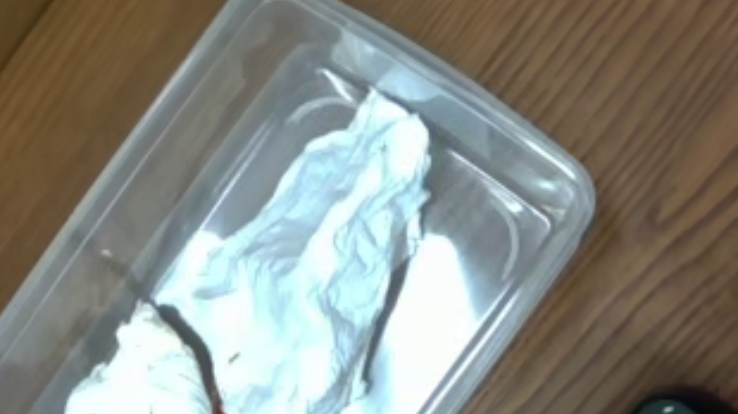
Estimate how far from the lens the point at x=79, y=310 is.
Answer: 424 mm
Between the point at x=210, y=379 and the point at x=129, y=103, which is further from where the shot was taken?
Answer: the point at x=129, y=103
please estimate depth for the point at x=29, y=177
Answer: 480 mm
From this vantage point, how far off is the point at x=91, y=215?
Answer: 366 mm
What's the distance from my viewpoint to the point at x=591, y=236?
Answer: 401 mm
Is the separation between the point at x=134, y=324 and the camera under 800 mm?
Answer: yes
